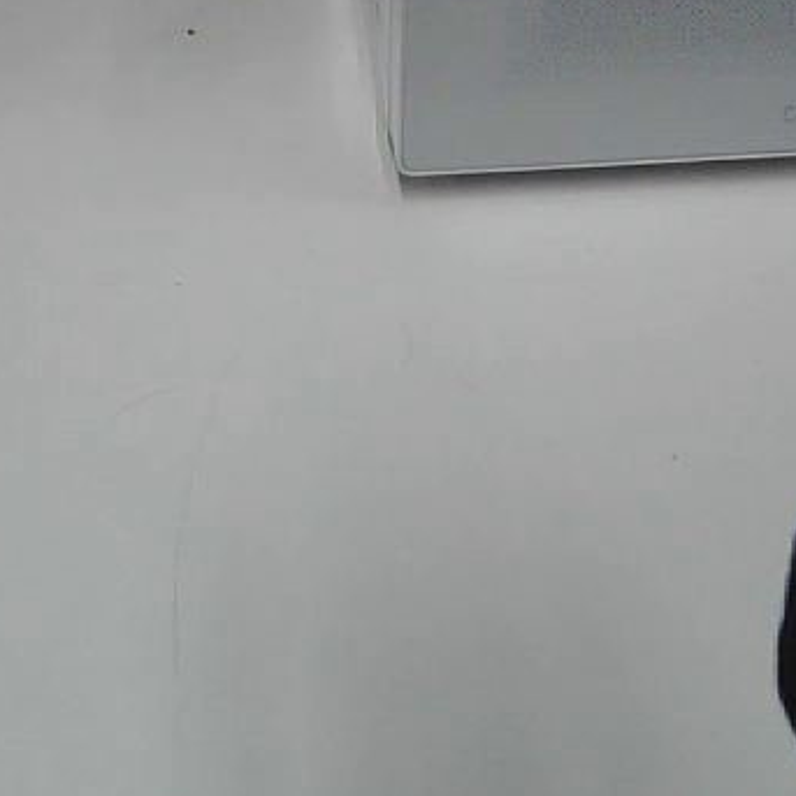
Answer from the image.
**Question:** How much should the claw move across and up or down to aim at the white microwave near <583, 10>?
**Answer:** Jog 0.107 meters right and 0.041 meters up.

